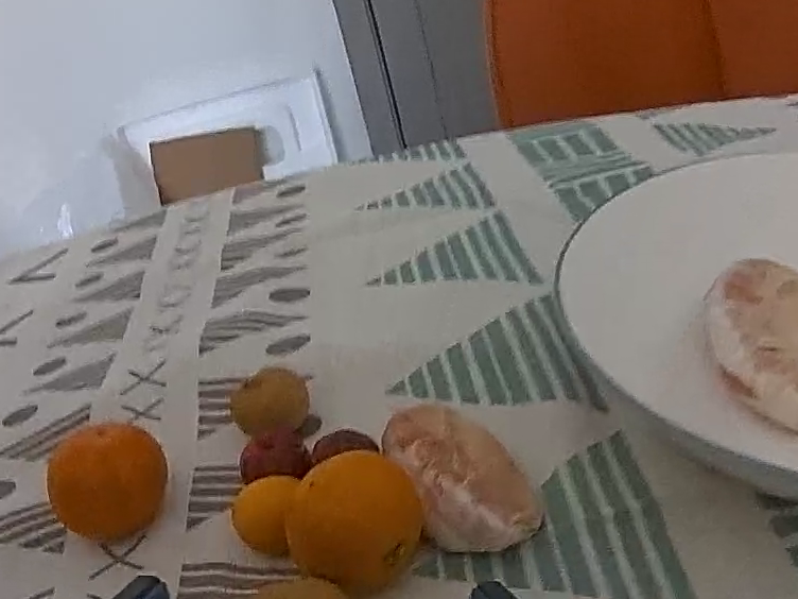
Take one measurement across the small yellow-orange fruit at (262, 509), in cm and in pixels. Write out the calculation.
Real span ≈ 2.3 cm
Endpoints: (256, 551), (268, 476)
Span in pixels = √((268 − 256)² + (551 − 476)²) = 76 px
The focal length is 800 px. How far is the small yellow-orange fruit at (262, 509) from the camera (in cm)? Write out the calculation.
Depth = focal length × real span / span in pixels = 800 × 2.3 / 76 = 24.2 cm
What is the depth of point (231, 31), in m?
1.54
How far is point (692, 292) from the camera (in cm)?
26.8
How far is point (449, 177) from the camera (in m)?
0.43
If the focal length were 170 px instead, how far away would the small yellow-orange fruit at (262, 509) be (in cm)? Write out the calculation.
Depth = focal length × real span / span in pixels = 170 × 2.3 / 76 = 5.1 cm
